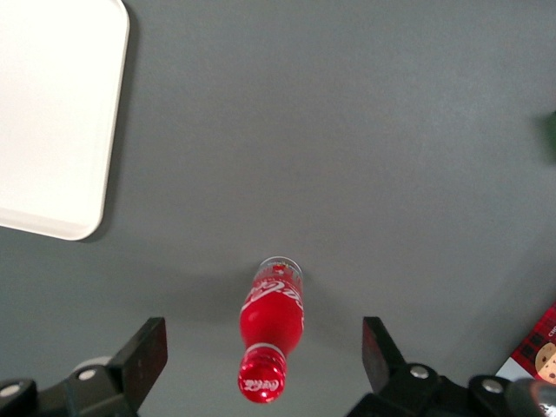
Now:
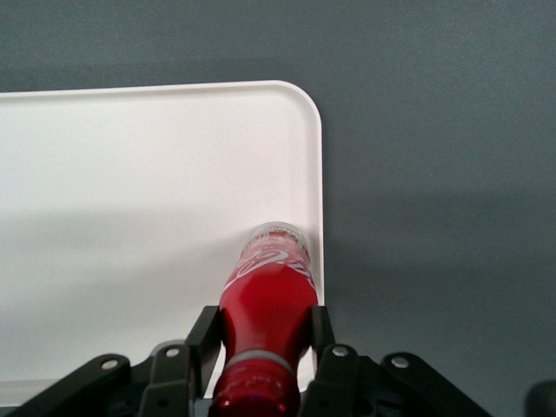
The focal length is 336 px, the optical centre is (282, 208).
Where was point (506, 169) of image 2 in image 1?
[267, 100]
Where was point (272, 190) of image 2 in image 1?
[88, 70]
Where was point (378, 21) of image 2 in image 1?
out of view
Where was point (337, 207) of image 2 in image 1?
[135, 97]
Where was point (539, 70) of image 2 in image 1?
[299, 30]
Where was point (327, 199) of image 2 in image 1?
[129, 89]
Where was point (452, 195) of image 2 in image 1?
[223, 110]
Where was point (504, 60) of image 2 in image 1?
[275, 16]
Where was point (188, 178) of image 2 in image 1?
[27, 45]
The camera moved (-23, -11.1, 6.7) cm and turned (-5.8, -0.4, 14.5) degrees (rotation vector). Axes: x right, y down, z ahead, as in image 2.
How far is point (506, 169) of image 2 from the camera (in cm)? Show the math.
Same point in image 1: (267, 100)
Lens distortion: small
Without the rotation = (267, 100) rotated by (5.8, 0.4, -14.5) degrees = (237, 69)
Parallax in x = 237 - 506 = -269 px
Pixels from centre = 237 - 282 = -45 px
Depth = (focal length × move right - pixels from centre × move ahead) / parallax = (336 × (-23) - (-45) × 6.7) / (-269) = (-7728 - (-301.5)) / (-269) = -7426.5 / (-269) = 27.6 cm
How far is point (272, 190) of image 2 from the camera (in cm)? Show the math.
Same point in image 1: (88, 70)
Lens distortion: small
Without the rotation = (88, 70) rotated by (5.8, 0.4, -14.5) degrees = (50, 85)
Parallax in x = 50 - 272 = -222 px
Pixels from centre = 50 - 282 = -232 px
Depth = (focal length × move right - pixels from centre × move ahead) / parallax = (336 × (-23) - (-232) × 6.7) / (-222) = (-7728 - (-1554.4)) / (-222) = -6173.6 / (-222) = 27.8 cm
